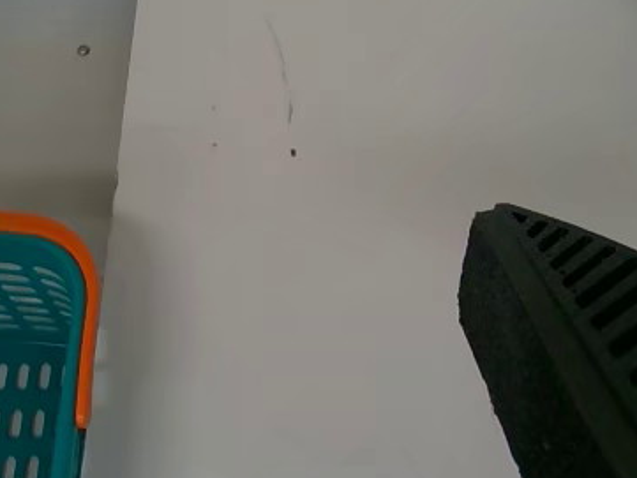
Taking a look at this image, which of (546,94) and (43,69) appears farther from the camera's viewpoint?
(43,69)

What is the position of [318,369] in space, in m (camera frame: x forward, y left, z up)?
(0.451, 0.001, -0.082)

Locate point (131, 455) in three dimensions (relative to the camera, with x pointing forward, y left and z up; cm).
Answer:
(42.1, 11.3, -13.0)

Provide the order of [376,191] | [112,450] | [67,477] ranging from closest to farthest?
[67,477] < [112,450] < [376,191]

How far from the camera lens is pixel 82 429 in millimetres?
381

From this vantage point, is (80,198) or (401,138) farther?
(80,198)

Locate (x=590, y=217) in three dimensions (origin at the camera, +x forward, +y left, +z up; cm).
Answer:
(51.1, -19.4, 1.6)

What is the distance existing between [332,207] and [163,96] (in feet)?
0.520

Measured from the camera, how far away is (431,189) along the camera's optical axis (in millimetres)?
508

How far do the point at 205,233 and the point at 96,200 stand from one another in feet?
0.703

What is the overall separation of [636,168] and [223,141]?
0.309 m

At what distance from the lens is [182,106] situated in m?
0.517

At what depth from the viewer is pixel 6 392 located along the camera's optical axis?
0.562 metres

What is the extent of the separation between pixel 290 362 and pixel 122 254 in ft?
0.442

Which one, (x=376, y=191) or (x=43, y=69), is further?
(x=43, y=69)

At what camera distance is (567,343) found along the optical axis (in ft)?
0.287

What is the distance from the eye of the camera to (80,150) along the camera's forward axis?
0.661m

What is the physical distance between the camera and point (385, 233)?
491mm

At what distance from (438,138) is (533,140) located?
73 mm

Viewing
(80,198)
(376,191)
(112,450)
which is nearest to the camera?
(112,450)

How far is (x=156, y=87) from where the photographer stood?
52.1 cm

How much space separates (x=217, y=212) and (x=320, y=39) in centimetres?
17.4

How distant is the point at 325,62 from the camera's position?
54.3 cm
